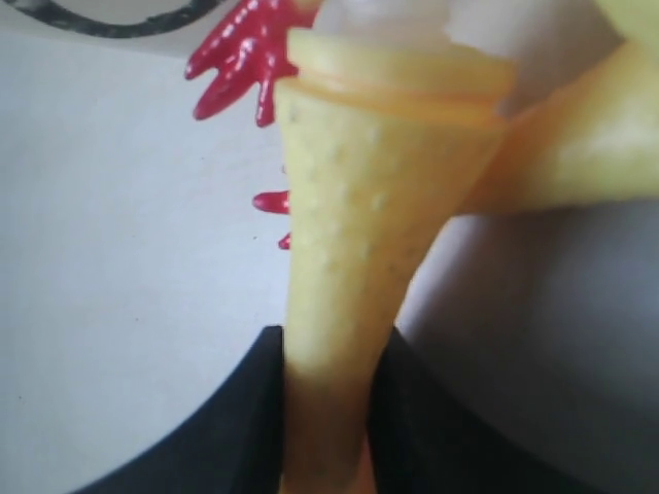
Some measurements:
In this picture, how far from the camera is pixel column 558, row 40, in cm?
9.9 cm
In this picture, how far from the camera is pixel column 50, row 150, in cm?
35.0 cm
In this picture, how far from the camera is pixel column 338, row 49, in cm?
6.5 cm
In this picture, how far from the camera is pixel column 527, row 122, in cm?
8.1 cm
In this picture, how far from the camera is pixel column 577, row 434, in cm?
9.9 cm
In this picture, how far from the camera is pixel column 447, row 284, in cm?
12.0 cm
